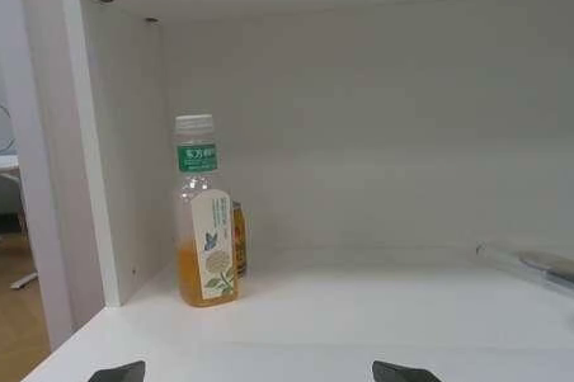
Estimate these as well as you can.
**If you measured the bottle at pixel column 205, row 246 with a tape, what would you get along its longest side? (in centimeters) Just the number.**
20.1

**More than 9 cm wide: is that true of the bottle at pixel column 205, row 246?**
no

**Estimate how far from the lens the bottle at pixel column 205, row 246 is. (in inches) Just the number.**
20.9

